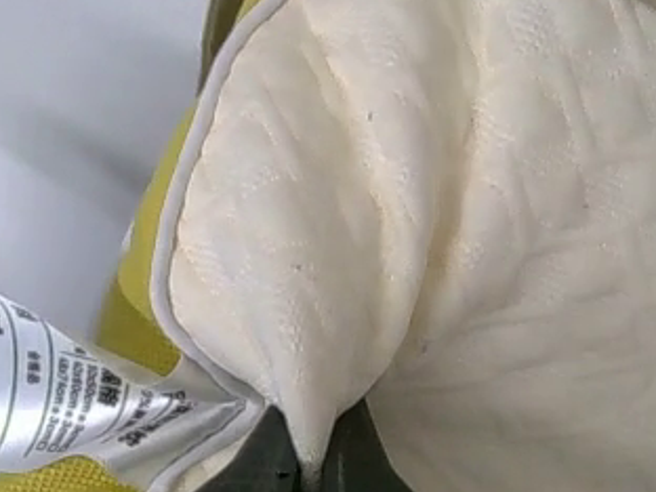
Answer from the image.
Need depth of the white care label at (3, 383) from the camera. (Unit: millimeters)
143
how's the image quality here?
It's a bit soft and low-res, but bright enough to make out the quilting texture.
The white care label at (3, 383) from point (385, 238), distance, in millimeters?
71
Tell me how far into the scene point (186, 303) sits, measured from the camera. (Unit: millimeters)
135
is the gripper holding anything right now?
Yes, its dark fingers are pinching a bunched-up fold of the cream quilted fabric.
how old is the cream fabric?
can't tell from a photo
